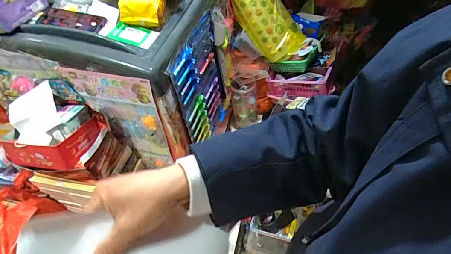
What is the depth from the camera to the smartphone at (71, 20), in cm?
82.0
